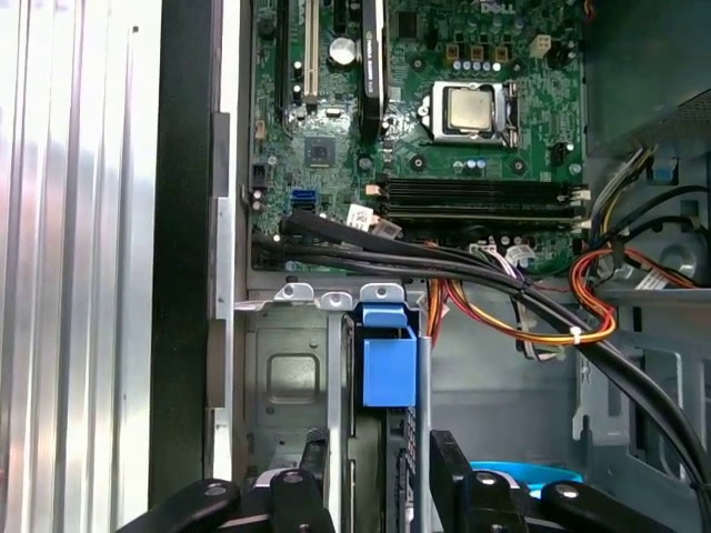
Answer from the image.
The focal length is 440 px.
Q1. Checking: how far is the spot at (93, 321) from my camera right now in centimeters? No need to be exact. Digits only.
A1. 32

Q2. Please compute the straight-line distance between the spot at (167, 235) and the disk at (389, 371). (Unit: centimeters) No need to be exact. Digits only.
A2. 10

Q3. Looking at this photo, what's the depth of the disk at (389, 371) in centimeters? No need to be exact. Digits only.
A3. 17

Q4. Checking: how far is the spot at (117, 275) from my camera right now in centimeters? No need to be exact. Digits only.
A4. 32

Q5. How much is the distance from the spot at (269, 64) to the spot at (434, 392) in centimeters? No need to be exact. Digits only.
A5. 27

